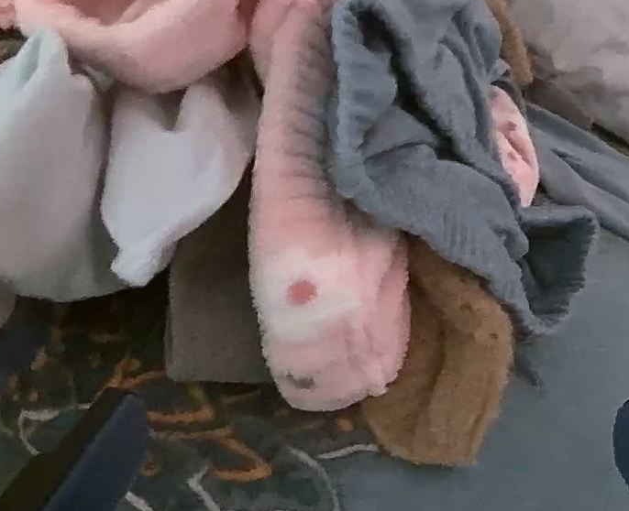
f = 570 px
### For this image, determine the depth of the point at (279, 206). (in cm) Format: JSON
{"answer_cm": 16.1}

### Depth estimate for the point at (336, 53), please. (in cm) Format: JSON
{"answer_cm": 14.6}

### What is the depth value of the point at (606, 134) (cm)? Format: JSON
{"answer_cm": 53.5}

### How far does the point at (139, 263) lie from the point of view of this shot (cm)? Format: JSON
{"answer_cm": 14.2}

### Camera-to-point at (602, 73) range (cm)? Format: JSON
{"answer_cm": 52.0}

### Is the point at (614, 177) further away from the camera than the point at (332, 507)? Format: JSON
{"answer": true}

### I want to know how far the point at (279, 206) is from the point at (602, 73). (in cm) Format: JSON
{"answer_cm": 51.0}

